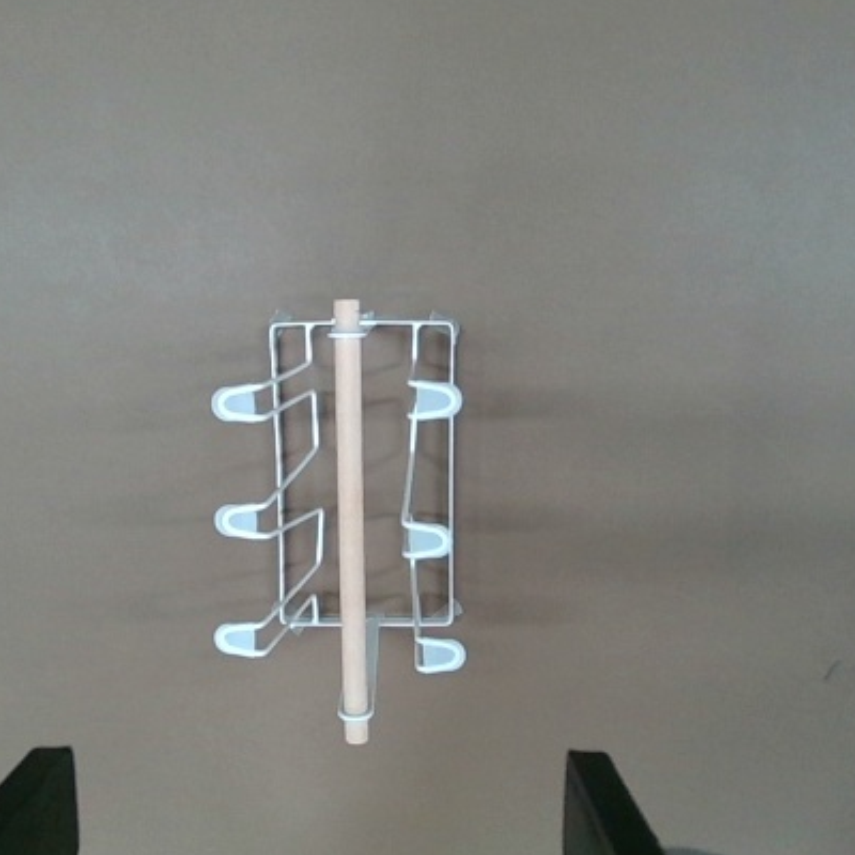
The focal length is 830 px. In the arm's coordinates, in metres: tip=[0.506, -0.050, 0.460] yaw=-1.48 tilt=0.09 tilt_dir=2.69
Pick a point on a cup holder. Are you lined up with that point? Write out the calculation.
Cup holder: pixel (343, 501)
Going straight down, the gripper lands at: (387, 469)
Offset right in the picture: about -0.018 m
Offset up in the picture: about 0.008 m, after correcting for the viewing angle (in raw pixels, the point is below the landing spot)
Picture right, in the arm's axes = (cos(yaw), sin(yaw)) = (cos(-1.48), sin(-1.48)) = (0.091, -0.996)
Picture up, in the arm's axes = (-sin(yaw), cos(yaw)) = (0.996, 0.091)
Move = offset right * picture right + offset up * picture up = -0.018 * (0.091, -0.996) + 0.008 * (0.996, 0.091) = (0.006, 0.019) m
Target = tip + move = (0.506, -0.050) + (0.006, 0.019) = (0.512, -0.031) m
Length of the move = sqrt(0.006^2 + 0.019^2) = 0.01992 m
Lined up (within 0.02 m)? 0.01992 < 0.02, so yes
